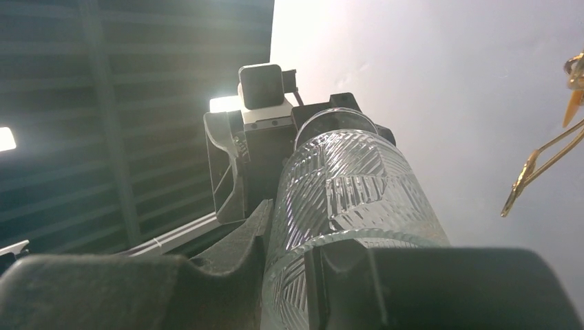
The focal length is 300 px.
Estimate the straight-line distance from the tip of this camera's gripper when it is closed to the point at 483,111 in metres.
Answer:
0.478

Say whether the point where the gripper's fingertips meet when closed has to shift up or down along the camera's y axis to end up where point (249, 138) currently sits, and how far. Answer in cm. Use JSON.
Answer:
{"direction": "up", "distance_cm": 4.7}

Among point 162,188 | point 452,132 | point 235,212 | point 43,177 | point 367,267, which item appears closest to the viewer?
point 367,267

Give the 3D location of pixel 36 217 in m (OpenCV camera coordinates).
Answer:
(-1.988, 0.384, 2.289)

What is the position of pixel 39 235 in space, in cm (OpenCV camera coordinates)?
(-202.1, 53.9, 235.8)

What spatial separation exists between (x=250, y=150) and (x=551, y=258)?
20.85 inches

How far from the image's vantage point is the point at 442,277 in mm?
32

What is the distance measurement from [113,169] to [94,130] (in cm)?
36.6

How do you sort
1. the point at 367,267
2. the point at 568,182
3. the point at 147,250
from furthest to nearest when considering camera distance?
the point at 147,250
the point at 568,182
the point at 367,267

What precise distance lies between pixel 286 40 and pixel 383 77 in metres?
0.275

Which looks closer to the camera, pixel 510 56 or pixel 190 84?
pixel 510 56

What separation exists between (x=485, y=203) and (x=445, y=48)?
0.281 metres

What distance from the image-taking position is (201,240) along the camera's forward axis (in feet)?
2.496

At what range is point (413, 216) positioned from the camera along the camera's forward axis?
95 mm

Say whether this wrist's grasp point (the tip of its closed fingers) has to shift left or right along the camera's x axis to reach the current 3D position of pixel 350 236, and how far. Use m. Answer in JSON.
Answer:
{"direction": "right", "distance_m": 0.019}

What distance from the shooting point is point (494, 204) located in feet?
1.694

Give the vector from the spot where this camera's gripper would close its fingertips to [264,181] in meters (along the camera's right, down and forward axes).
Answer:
(-0.022, -0.008, 0.099)

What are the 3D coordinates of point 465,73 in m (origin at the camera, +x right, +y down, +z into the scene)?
(0.288, -0.158, 0.492)

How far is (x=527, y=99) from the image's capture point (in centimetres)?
44.5

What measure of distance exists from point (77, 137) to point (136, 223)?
3.222ft

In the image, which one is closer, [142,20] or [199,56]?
[142,20]

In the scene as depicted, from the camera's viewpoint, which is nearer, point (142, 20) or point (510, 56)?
point (510, 56)

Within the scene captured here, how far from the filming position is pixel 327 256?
0.254 ft

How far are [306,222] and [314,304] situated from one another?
26mm

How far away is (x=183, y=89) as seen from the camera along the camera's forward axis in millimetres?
2555

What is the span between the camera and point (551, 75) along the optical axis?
0.420 m

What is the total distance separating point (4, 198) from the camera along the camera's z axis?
211.3 cm
